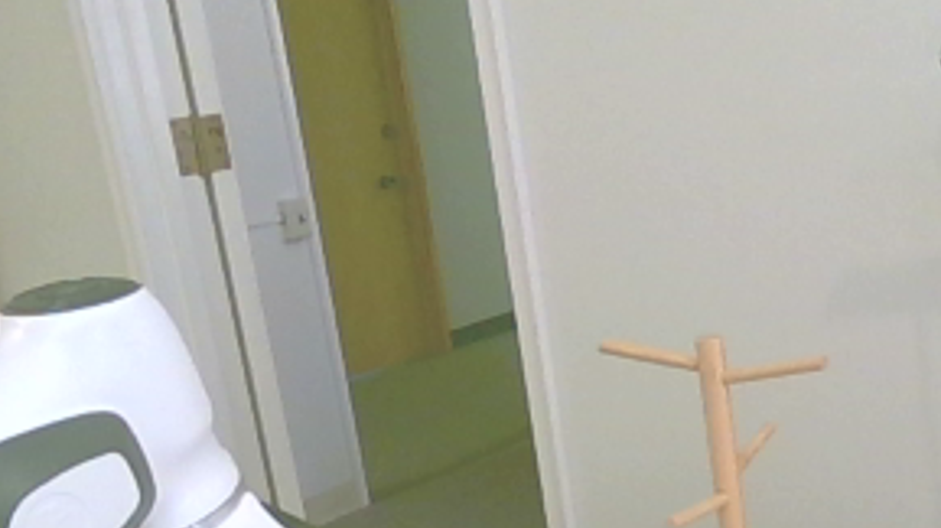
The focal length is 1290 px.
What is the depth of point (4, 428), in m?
0.59
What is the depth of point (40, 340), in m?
0.61
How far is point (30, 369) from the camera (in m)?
0.61
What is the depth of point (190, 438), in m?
0.67
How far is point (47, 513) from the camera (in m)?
0.59
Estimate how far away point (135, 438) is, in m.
0.63
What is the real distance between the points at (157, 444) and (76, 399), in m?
0.05
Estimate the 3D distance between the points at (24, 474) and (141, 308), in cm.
10.8
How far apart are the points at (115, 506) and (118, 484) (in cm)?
1.1
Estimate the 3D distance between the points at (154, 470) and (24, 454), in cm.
7.2
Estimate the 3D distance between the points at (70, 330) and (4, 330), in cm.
3.4
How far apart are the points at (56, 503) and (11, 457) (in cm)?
2.9
